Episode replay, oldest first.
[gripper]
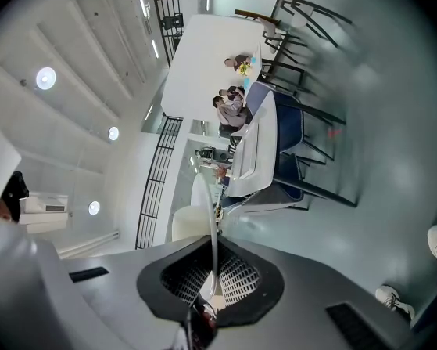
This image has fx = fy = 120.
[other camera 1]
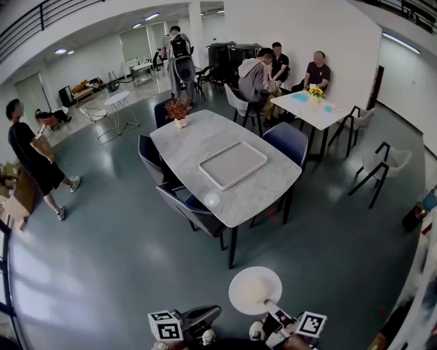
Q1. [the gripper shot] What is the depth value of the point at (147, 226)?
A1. Around 3.88 meters

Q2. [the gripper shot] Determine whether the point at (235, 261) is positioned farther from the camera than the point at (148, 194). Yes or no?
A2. No

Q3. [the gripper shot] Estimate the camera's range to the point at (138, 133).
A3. Around 4.55 meters

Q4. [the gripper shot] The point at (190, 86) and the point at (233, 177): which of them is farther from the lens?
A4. The point at (190, 86)

